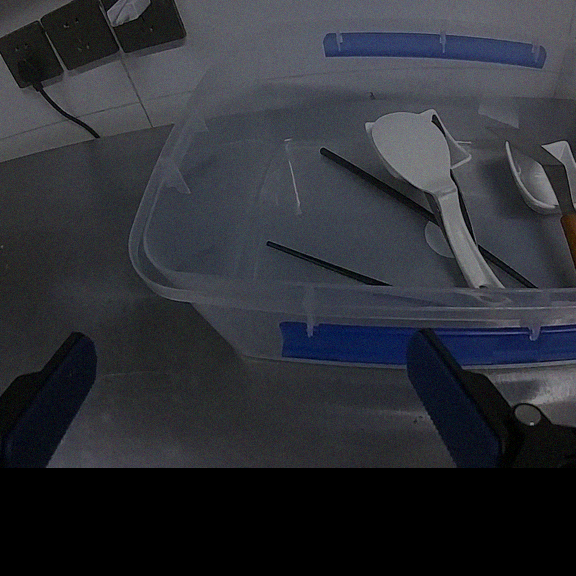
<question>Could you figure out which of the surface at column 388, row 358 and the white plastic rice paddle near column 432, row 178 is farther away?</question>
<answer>white plastic rice paddle near column 432, row 178</answer>
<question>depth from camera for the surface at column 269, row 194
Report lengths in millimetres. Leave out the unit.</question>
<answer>365</answer>
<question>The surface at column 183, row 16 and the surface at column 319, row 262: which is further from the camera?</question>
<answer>surface at column 183, row 16</answer>
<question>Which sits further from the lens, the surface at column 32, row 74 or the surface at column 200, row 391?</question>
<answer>surface at column 32, row 74</answer>
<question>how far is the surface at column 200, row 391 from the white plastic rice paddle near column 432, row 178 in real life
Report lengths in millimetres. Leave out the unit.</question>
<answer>240</answer>
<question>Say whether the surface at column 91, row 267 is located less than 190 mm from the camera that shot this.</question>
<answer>no</answer>
